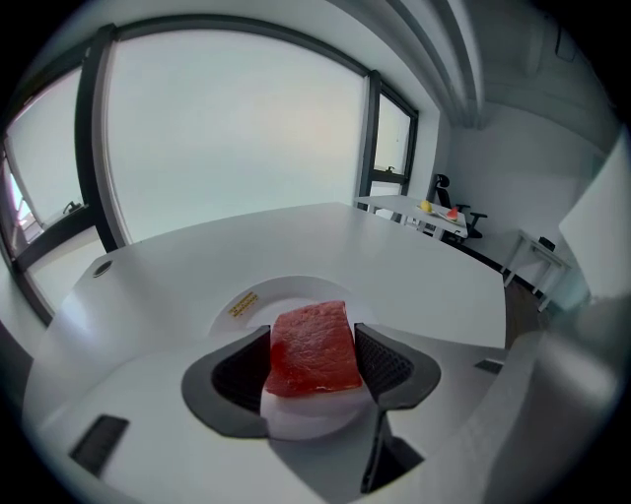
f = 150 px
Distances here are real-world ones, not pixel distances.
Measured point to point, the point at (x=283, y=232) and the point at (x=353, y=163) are 1.035 m apart.
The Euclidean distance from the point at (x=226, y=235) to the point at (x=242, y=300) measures 0.224 m.
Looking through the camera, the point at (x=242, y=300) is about 0.153 m away.
